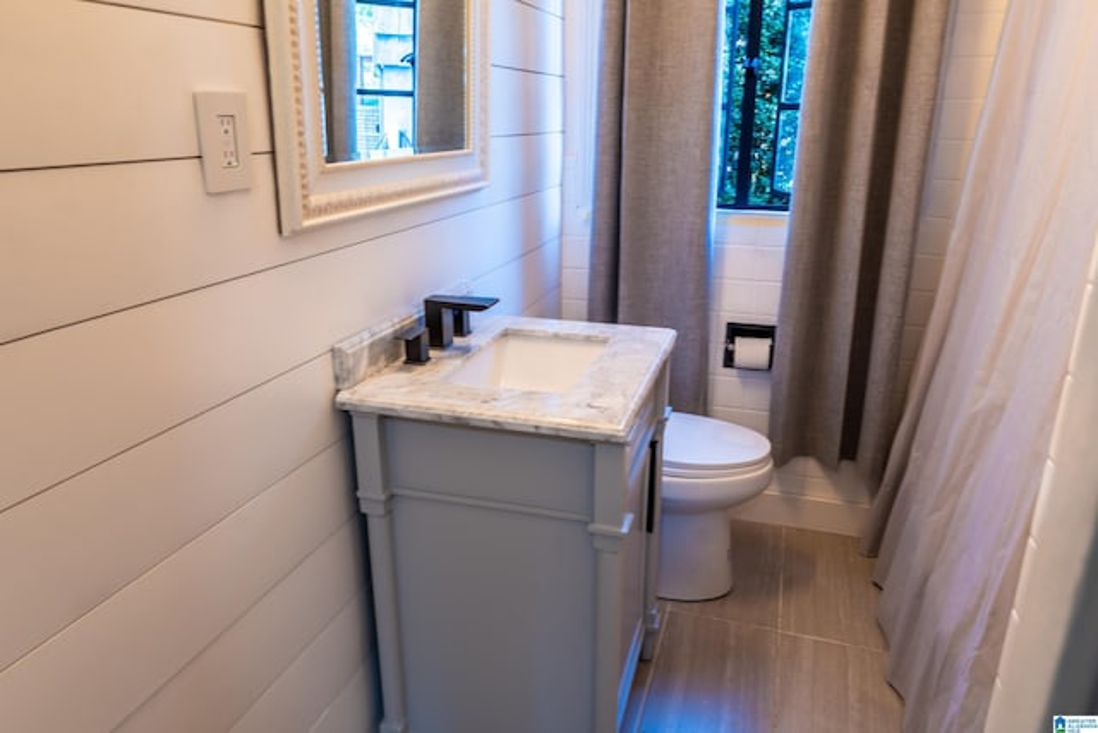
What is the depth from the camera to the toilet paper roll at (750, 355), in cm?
255.9
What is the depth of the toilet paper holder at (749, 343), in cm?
259.2
